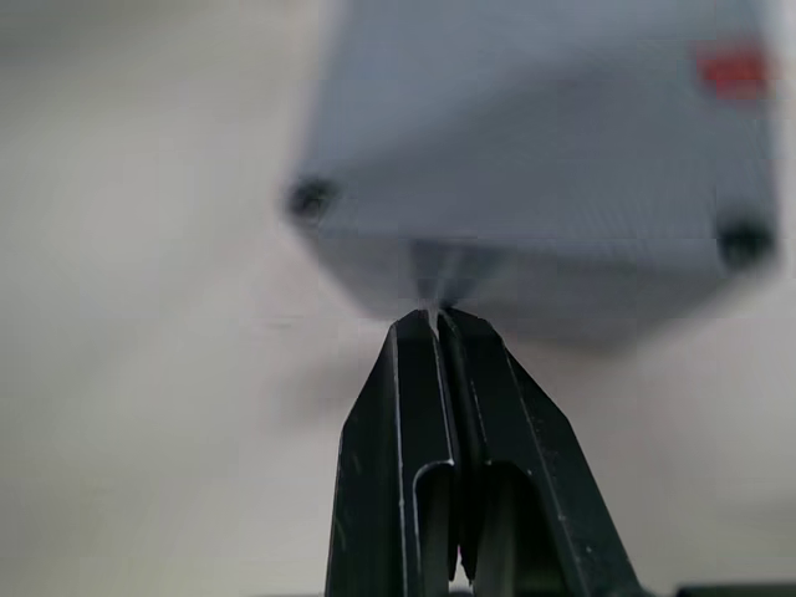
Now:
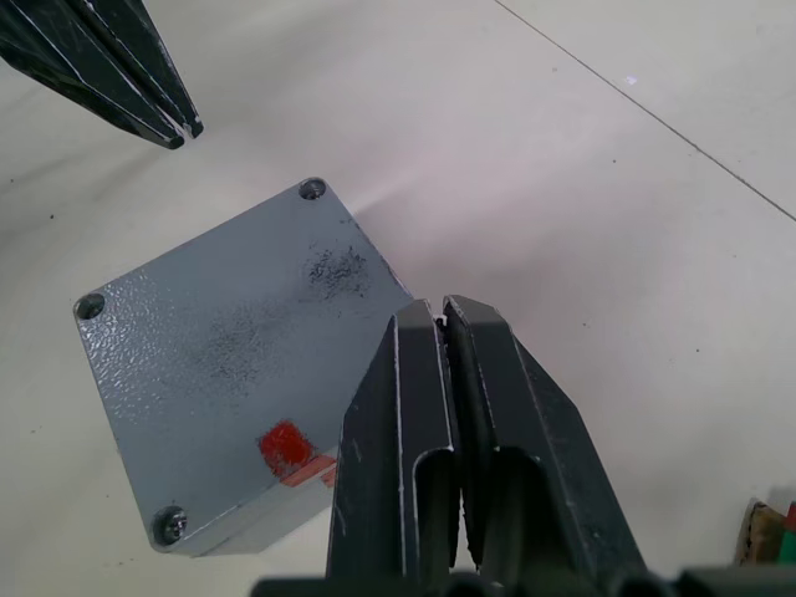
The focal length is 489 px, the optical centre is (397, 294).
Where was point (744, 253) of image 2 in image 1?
out of view
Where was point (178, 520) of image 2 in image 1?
moved
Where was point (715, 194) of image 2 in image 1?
out of view
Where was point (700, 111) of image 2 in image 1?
out of view
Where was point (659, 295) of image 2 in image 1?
out of view
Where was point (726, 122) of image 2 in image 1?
out of view
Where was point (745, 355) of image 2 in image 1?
out of view
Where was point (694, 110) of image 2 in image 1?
out of view
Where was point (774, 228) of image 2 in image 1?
out of view
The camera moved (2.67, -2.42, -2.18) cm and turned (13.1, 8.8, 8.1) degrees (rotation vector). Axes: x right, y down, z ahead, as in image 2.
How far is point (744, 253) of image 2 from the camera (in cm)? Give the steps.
Match in image 1: out of view, so can't triangulate
Depth ≈ 18.4 cm
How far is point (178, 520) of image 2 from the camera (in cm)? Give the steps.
Match in image 1: it moved, so can't triangulate
Depth ≈ 9.8 cm
